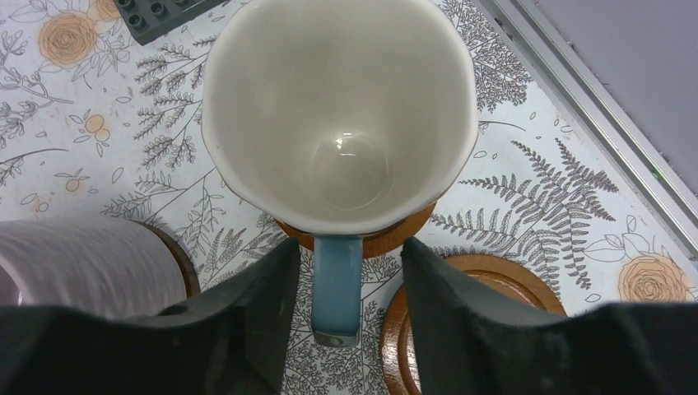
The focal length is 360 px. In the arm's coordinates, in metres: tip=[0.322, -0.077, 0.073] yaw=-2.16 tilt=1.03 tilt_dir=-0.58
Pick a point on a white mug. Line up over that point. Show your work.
White mug: pixel (340, 127)
Spot straight below the gripper: (350, 245)
Offset right in the image ≈ -0.005 m
Offset up in the image ≈ 0.060 m
Image right, in the arm's axes = (cos(yaw), sin(yaw)) = (cos(-2.16), sin(-2.16)) = (-0.556, -0.831)
Image up, in the arm's axes = (-sin(yaw), cos(yaw)) = (0.831, -0.556)
Move = offset right * image right + offset up * image up = -0.005 * (-0.556, -0.831) + 0.060 * (0.831, -0.556) = (0.053, -0.029) m
Target = tip + move = (0.322, -0.077) + (0.053, -0.029) = (0.375, -0.106) m
Distance to move = sqrt(0.053^2 + (-0.029)^2) = 0.060 m
Lined up already (within 0.02 m)? 0.060 >= 0.02, so no
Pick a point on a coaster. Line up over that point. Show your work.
Coaster: pixel (500, 273)
Spot straight below the gripper: (350, 245)
Offset right in the image ≈ 0.084 m
Offset up in the image ≈ -0.015 m
Image right, in the arm's axes = (cos(yaw), sin(yaw)) = (cos(-2.16), sin(-2.16)) = (-0.556, -0.831)
Image up, in the arm's axes = (-sin(yaw), cos(yaw)) = (0.831, -0.556)
Move = offset right * image right + offset up * image up = 0.084 * (-0.556, -0.831) + (-0.015) * (0.831, -0.556) = (-0.059, -0.061) m
Target = tip + move = (0.322, -0.077) + (-0.059, -0.061) = (0.263, -0.138) m
Distance to move = sqrt((-0.059)^2 + (-0.061)^2) = 0.085 m
Lined up already (within 0.02 m)? 0.085 >= 0.02, so no
